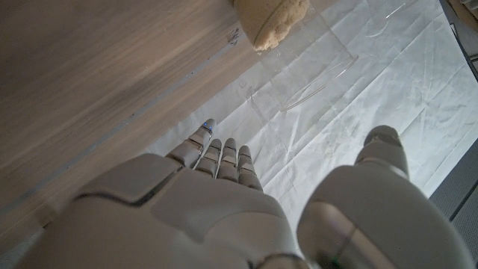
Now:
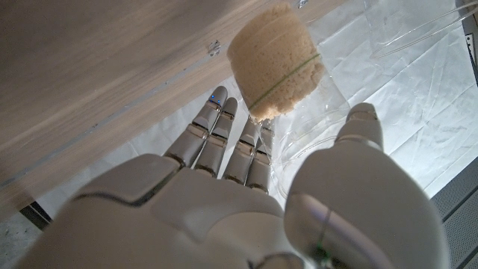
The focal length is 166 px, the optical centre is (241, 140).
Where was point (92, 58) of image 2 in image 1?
[155, 28]
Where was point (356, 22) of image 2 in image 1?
[347, 18]
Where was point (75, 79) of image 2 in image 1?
[138, 50]
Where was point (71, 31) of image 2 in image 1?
out of view
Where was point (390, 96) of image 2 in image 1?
[389, 81]
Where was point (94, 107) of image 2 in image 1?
[137, 91]
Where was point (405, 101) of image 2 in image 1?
[403, 85]
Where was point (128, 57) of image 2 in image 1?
[176, 32]
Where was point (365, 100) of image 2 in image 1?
[366, 88]
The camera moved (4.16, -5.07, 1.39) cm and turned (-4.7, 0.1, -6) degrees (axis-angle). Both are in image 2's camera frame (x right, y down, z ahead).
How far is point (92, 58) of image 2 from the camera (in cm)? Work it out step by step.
In image 1: (155, 28)
Lens distortion: small, but non-square pixels can throw off triangulation
Depth by eye ≈ 11.5 cm
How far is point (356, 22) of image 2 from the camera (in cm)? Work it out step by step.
In image 1: (347, 18)
Lens distortion: small, but non-square pixels can throw off triangulation
Depth by eye ≈ 58.8 cm
